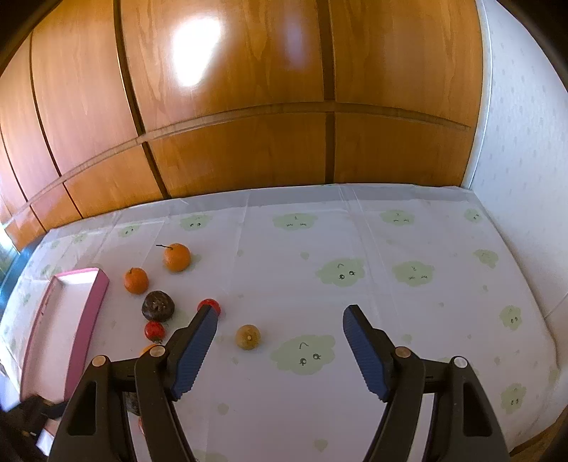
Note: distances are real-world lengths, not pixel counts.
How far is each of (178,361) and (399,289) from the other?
0.866ft

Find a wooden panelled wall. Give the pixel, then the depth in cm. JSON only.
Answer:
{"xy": [249, 107], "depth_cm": 33.7}

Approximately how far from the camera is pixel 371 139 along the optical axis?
372mm

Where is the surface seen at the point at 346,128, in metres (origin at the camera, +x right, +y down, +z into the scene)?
(0.128, -0.229, 0.362)

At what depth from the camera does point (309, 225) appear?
34.3 centimetres

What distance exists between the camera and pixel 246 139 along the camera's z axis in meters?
0.383

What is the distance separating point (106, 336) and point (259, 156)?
41.9 centimetres

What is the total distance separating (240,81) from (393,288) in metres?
0.409

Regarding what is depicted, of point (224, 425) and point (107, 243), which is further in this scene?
point (107, 243)

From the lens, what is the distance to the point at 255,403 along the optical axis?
17.3 centimetres

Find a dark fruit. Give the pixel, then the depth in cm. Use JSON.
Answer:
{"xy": [158, 306], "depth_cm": 23.5}

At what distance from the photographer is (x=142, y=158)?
39.6cm

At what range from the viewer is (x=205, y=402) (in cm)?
17.3

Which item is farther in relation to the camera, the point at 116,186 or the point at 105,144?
the point at 116,186

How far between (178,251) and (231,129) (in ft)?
0.821

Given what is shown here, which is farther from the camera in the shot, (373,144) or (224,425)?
(373,144)

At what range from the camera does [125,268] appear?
1.021 ft

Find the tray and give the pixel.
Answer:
(60, 320)

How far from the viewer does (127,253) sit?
1.101ft

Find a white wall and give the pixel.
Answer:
(525,124)

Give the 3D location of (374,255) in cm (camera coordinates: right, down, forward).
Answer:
(13.4, 1.0, 29.0)

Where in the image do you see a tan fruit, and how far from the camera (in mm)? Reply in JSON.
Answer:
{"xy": [247, 337], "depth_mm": 206}
